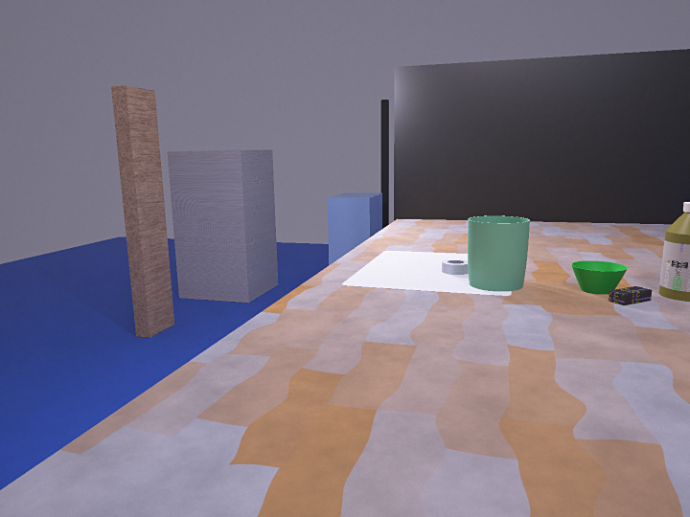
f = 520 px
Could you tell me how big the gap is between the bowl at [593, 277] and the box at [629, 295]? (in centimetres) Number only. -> 1.9
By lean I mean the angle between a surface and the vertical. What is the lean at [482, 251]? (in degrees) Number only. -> 1
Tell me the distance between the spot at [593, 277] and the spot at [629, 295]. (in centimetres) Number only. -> 6.1
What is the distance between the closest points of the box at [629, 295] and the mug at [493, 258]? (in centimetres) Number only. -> 12.9
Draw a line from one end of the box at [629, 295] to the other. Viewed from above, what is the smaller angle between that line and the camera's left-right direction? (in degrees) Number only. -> 24
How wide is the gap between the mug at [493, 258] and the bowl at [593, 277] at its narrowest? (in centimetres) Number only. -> 6.9
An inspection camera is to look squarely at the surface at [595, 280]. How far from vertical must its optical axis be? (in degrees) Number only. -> 67
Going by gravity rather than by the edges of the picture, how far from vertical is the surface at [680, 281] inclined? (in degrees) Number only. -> 0
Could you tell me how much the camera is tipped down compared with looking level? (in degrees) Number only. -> 11
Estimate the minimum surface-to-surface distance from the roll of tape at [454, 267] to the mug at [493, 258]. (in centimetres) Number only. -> 4.1
